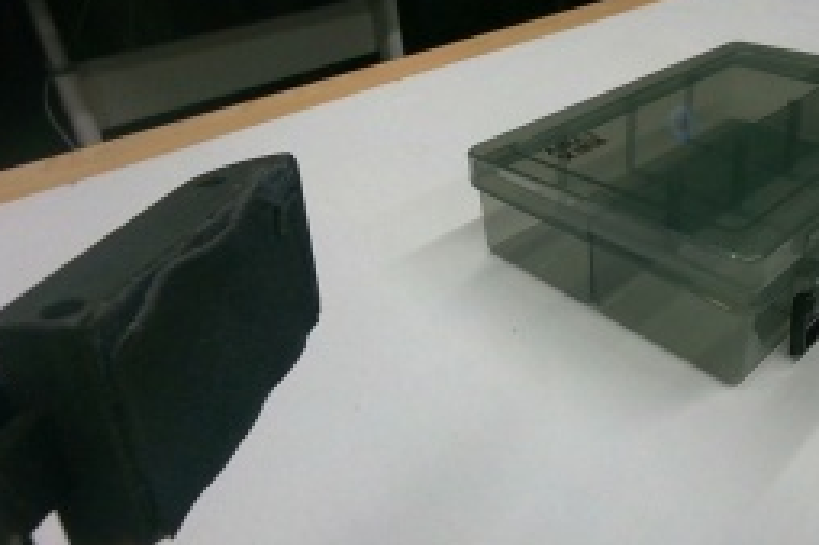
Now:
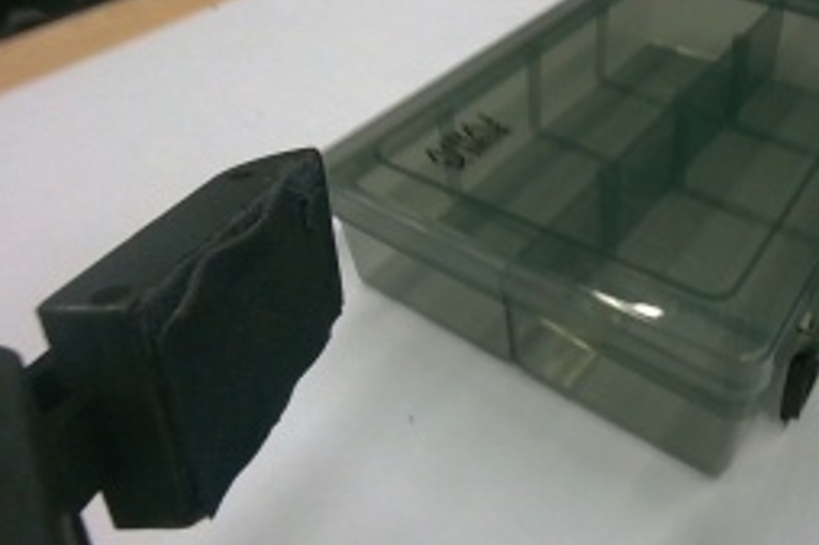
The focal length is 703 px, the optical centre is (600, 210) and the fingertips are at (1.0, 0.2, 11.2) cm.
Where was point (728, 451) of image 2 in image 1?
[743, 361]
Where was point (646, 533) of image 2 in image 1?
[668, 416]
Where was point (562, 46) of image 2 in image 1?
[656, 104]
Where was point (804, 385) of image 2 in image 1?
[807, 326]
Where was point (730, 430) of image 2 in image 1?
[741, 335]
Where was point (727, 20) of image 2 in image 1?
[786, 95]
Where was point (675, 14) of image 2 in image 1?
[750, 95]
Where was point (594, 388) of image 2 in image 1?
[653, 322]
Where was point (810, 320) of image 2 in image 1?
[804, 262]
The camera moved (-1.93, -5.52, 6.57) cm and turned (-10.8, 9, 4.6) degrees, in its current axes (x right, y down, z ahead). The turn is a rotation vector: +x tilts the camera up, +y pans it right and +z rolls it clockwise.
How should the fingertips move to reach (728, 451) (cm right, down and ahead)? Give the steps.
Match in image 1: (743, 361)
Lens distortion: small
Without the rotation = (743, 361) rotated by (10.8, -9, -4.6) degrees = (635, 217)
Disparity in y = 217 - 451 = -234 px
Pixels from centre = 217 - 210 = 7 px
Depth = (focal length × move down - pixels from centre × move ahead) / disparity = (703 × (-5.52) - 7 × 6.57) / (-234) = (-3880.56 - 45.99) / (-234) = -3926.55 / (-234) = 16.8 cm
Right of the camera = (x - centre x) × depth / focal length = (728 - 600) × 16.8 / 703 = 3.1 cm
Down from the camera = (y - centre y) × depth / focal length = (451 - 210) × 16.8 / 703 = 5.8 cm
From the fingertips = (right, down, depth) - fingertips = (3.1, 5.8, 16.8) - (1.0, 0.2, 11.2) = (2.1, 5.6, 5.6) cm
Between the fingers? no
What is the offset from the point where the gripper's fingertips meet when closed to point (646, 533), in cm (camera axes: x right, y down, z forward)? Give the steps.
Match in image 1: (668, 416)
Lens distortion: small
Without the rotation = (668, 416) rotated by (10.8, -9, -4.6) degrees = (567, 276)
Disparity in y = 276 - 533 = -257 px
Pixels from centre = 276 - 210 = 66 px
Depth = (focal length × move down - pixels from centre × move ahead) / disparity = (703 × (-5.52) - 66 × 6.57) / (-257) = (-3880.56 - 433.62) / (-257) = -4314.18 / (-257) = 16.8 cm
Right of the camera = (x - centre x) × depth / focal length = (646 - 600) × 16.8 / 703 = 1.1 cm
Down from the camera = (y - centre y) × depth / focal length = (533 - 210) × 16.8 / 703 = 7.7 cm
From the fingertips = (right, down, depth) - fingertips = (1.1, 7.7, 16.8) - (1.0, 0.2, 11.2) = (0.1, 7.5, 5.6) cm
Between the fingers? no
